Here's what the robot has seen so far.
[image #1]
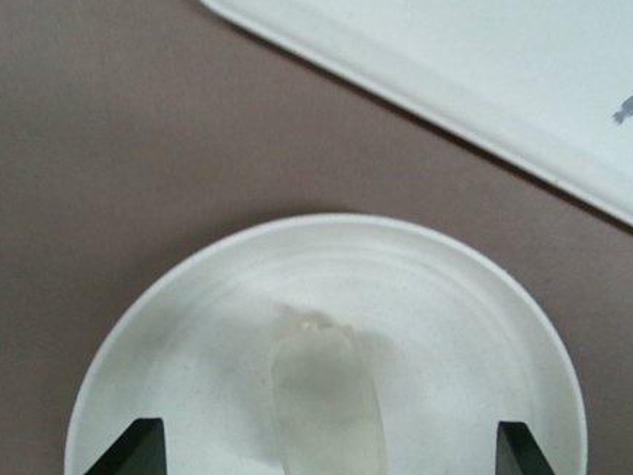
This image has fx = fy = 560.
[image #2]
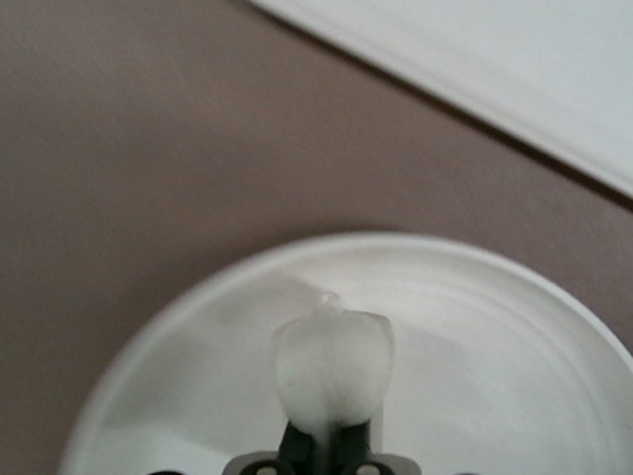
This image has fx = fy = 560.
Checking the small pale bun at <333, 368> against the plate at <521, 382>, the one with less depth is the small pale bun.
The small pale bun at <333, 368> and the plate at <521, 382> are 80 mm apart.
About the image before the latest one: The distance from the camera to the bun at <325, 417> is 221 mm.
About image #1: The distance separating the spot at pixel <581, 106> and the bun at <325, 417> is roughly 161 mm.
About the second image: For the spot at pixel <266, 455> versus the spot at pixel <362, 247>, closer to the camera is the spot at pixel <266, 455>.
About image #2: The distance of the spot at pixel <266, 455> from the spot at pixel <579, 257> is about 123 mm.
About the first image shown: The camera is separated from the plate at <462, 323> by 222 mm.
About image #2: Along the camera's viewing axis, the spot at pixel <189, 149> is 186 mm out.
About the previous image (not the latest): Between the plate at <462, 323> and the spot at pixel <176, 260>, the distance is 116 mm.
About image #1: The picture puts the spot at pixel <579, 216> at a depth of 226 mm.
